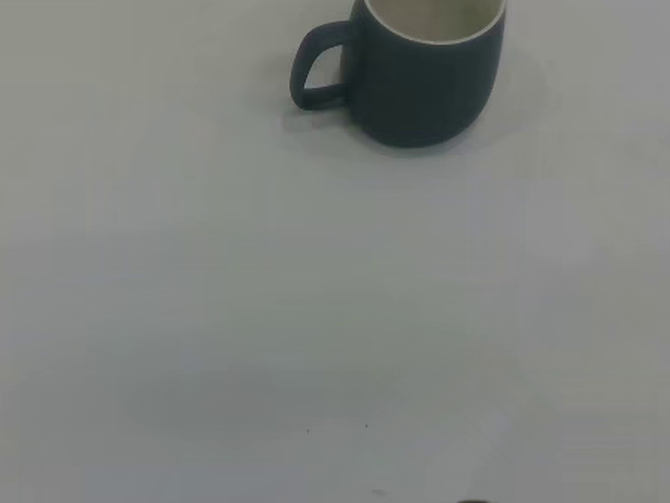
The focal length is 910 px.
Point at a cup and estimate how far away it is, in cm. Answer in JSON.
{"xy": [426, 63], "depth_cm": 49.8}
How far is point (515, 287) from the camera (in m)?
0.537
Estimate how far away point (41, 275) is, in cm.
53.0
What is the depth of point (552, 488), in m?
0.488
